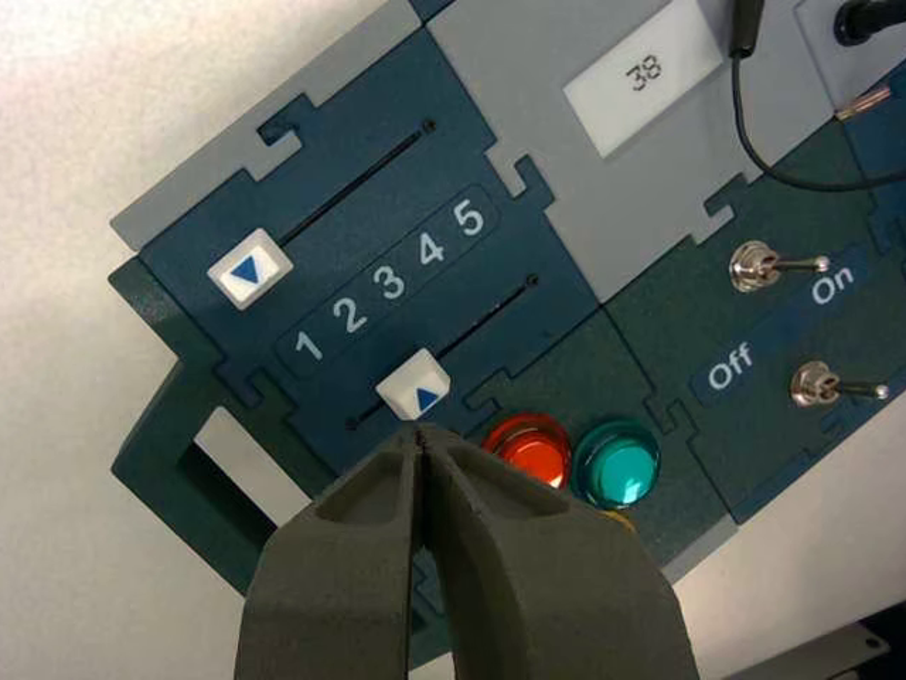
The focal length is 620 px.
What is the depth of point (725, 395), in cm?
21.3
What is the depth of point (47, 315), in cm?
24.3
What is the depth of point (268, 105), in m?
0.162
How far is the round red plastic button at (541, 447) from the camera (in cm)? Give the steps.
True size ≈ 2.6 cm
Edge pixels: (498, 422), (569, 464)
Size in pixels = √((569 - 498)² + (464 - 422)²) = 82 px
Depth = focal length · true size / size in pixels = 620 · 2.6 / 82 = 19.7 cm
